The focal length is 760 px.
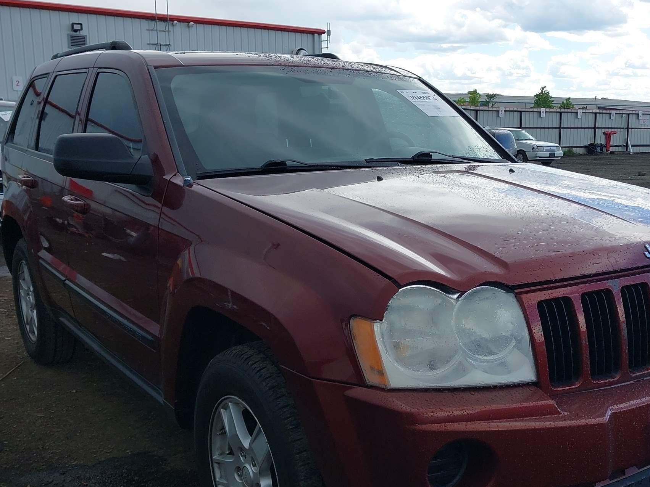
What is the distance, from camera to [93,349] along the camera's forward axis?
3715 millimetres

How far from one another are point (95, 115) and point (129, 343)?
3.78 feet

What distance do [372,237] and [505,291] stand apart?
15.7 inches

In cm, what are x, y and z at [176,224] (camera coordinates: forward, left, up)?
(270, 51, 6)

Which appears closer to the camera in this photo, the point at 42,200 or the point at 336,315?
the point at 336,315

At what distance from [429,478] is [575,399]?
440mm

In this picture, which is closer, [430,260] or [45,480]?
[430,260]

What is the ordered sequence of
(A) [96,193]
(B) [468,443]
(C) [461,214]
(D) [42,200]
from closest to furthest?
(B) [468,443] < (C) [461,214] < (A) [96,193] < (D) [42,200]

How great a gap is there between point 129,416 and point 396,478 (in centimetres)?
250

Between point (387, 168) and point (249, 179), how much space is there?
64 centimetres

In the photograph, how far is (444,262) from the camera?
1.98 meters

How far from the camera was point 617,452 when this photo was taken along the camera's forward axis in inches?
75.1

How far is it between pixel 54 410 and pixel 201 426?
6.28 feet

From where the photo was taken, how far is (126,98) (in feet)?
11.1

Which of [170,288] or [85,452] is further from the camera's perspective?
[85,452]

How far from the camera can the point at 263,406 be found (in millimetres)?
2092

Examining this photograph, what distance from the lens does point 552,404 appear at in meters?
1.87

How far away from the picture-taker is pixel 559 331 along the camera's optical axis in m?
1.96

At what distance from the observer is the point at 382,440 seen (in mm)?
1808

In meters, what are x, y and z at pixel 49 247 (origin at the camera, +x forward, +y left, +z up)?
(4.13, 1.44, -0.03)

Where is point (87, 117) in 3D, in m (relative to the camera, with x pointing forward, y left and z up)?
(3.77, 1.13, 0.60)

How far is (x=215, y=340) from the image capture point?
2.67m

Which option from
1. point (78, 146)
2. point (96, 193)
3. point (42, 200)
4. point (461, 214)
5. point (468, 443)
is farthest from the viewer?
point (42, 200)
